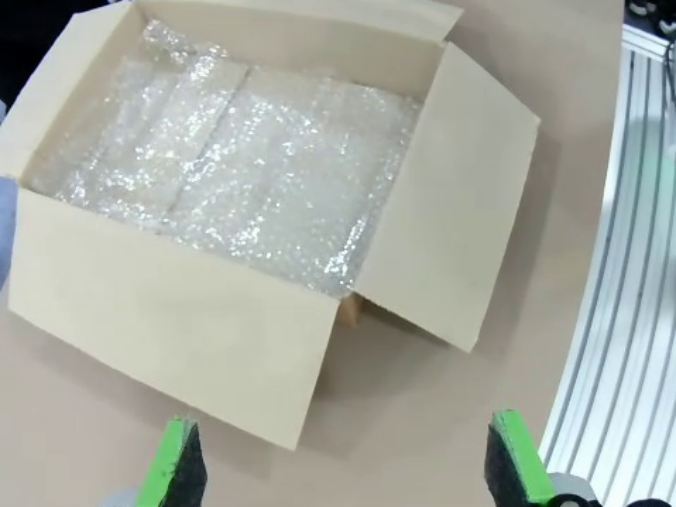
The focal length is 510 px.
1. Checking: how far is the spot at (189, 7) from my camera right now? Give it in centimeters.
Approximately 49.8 cm.
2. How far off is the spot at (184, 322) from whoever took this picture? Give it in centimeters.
That's 39.6 cm.
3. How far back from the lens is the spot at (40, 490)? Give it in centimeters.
The spot at (40, 490) sits about 42.8 cm away.
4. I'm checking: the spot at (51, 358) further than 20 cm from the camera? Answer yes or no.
yes
